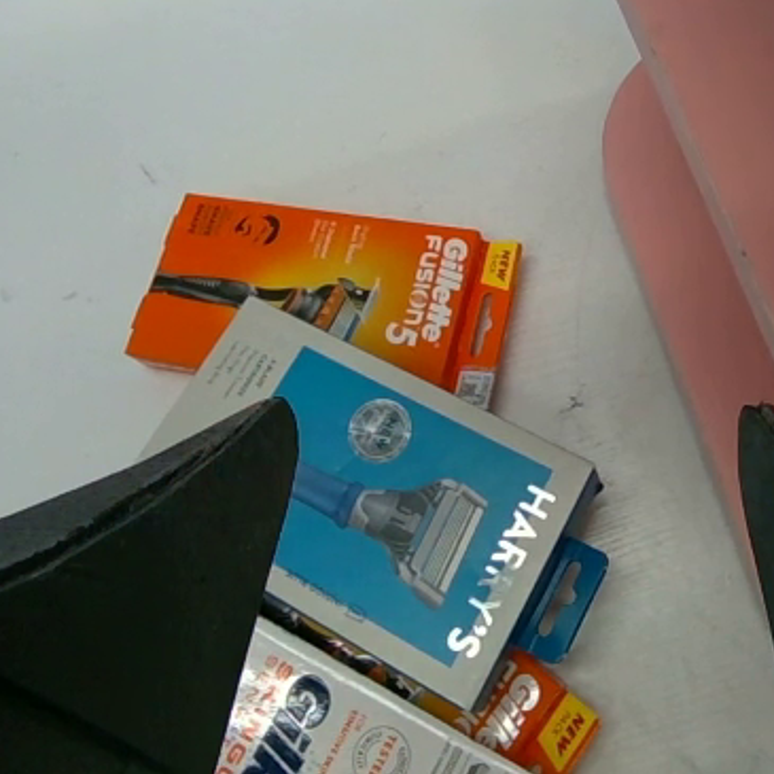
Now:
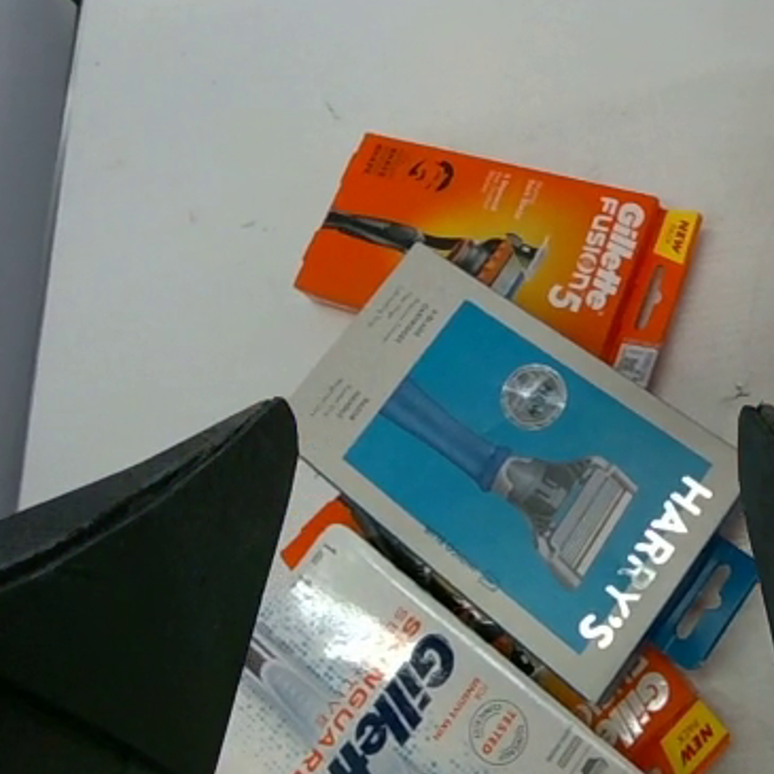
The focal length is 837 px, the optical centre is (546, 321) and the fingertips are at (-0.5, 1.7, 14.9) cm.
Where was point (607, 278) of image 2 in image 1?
[439, 311]
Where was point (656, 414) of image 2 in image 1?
[498, 432]
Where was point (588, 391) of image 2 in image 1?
[432, 418]
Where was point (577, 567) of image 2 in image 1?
[439, 585]
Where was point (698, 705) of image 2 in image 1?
[568, 697]
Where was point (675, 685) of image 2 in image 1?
[544, 683]
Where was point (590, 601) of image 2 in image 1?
[455, 615]
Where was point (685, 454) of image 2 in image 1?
[529, 465]
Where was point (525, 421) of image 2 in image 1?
[374, 455]
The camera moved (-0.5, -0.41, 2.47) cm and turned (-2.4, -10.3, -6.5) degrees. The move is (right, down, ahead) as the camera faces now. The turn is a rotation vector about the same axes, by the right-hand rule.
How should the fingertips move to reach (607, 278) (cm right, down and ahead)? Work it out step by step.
Match in image 1: (439, 311)
Lens distortion: small
Corrected for the turn = (439, 311) rotated by (2.4, 10.3, 6.5) degrees = (594, 273)
Parallax in x = 594 - 607 = -13 px
Pixels from centre = 594 - 546 = 48 px
Depth = (focal length · move right - pixels from centre · move ahead) / parallax = (837 · (-0.5) - 48 · 2.47) / (-13) = (-418.5 - 118.56) / (-13) = -537.06 / (-13) = 41.3 cm
Right of the camera = (x - centre x) · depth / focal length = (607 - 546) · 41.3 / 837 = 3.0 cm
Down from the camera = (y - centre y) · depth / focal length = (278 - 321) · 41.3 / 837 = -2.1 cm
From the fingertips = (right, down, depth) - fingertips = (3.0, -2.1, 41.3) - (-0.5, 1.7, 14.9) = (3.5, -3.8, 26.4) cm
Would the fingertips close on that exact spot? no
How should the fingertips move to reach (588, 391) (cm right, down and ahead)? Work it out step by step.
Match in image 1: (432, 418)
Lens distortion: small
Corrected for the turn = (432, 418) rotated by (2.4, 10.3, 6.5) degrees = (575, 377)
Parallax in y = 377 - 391 = -14 px
Pixels from centre = 377 - 321 = 56 px
Depth = (focal length · move down - pixels from centre · move ahead) / parallax = (837 · (-0.41) - 56 · 2.47) / (-14) = (-343.17 - 138.32) / (-14) = -481.49 / (-14) = 34.4 cm
Right of the camera = (x - centre x) · depth / focal length = (588 - 546) · 34.4 / 837 = 1.7 cm
Down from the camera = (y - centre y) · depth / focal length = (391 - 321) · 34.4 / 837 = 2.9 cm
From the fingertips = (right, down, depth) - fingertips = (1.7, 2.9, 34.4) - (-0.5, 1.7, 14.9) = (2.2, 1.2, 19.5) cm
Would the fingertips close on that exact spot? no
